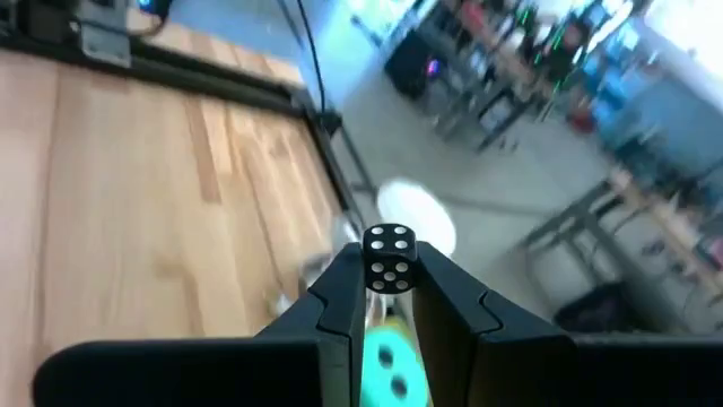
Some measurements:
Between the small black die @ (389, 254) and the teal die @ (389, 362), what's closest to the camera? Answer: the small black die
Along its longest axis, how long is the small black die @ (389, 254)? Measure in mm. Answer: 19 mm
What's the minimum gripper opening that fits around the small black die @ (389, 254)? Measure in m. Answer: 0.013 m
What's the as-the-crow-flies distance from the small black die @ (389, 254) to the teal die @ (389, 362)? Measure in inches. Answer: 11.1 in
